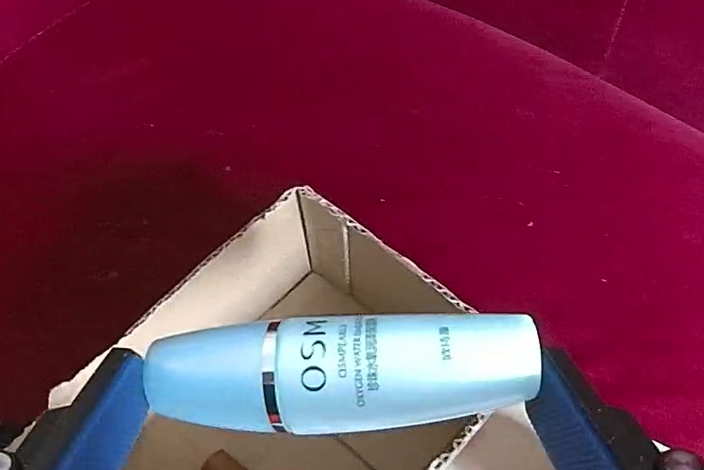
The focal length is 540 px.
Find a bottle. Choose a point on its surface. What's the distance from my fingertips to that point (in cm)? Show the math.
Where the fingertips would meet: at (346, 350), depth ≈ 12.9 cm
Bottle: at (322, 374), depth ≈ 10.0 cm
Forward = object depth - fingertip depth = 10.0 - 12.9 = -2.9 cm
Right of the fingertips ≈ -0.5 cm
Down from the fingertips ≈ -0.3 cm
Total distance = √(forward² + right² + down²) = √((-2.9)² + (-0.5)² + (-0.3)²) = 3.0 cm
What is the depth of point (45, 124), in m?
0.36
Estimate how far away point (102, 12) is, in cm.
46.1
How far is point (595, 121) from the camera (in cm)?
33.4
